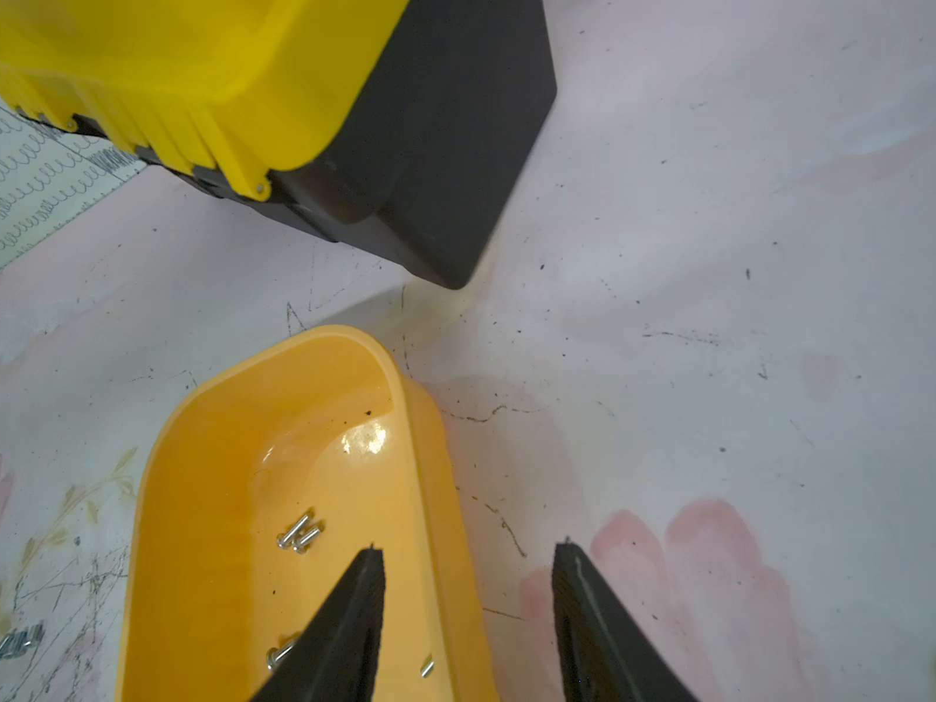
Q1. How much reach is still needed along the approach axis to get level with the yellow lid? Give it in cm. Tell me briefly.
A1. The yellow lid: 5.6 cm.

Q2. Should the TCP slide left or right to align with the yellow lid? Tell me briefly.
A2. Left, as far as I can tell.

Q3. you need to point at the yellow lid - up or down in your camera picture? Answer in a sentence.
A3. Go up.

